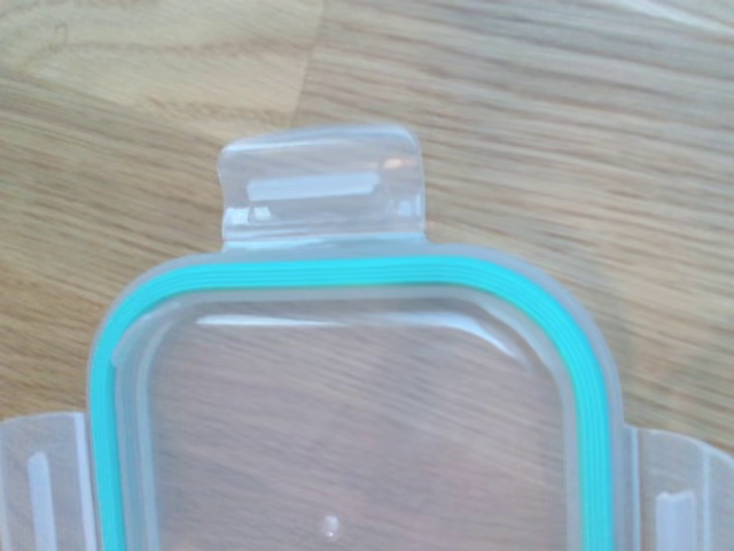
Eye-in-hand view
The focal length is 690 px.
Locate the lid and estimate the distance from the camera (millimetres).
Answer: (344, 436), 165 mm
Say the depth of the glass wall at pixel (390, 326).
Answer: Not in this picture
